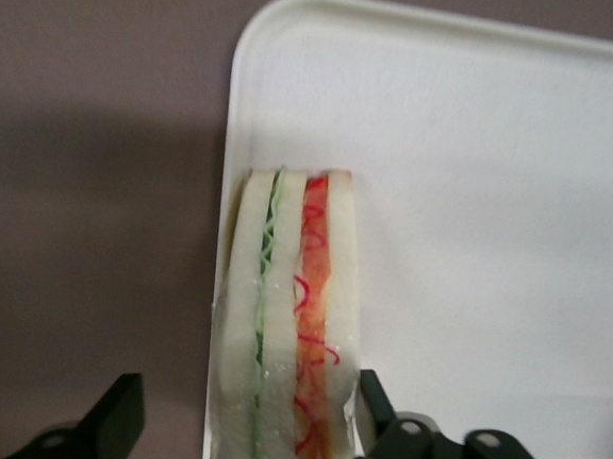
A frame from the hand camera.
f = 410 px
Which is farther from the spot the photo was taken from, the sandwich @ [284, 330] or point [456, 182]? point [456, 182]
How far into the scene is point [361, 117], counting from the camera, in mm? around 198 mm
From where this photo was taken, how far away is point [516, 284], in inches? around 8.9 in
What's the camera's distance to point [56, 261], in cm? around 20.4 cm
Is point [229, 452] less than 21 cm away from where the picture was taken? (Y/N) Y
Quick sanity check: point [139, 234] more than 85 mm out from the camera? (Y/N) Y
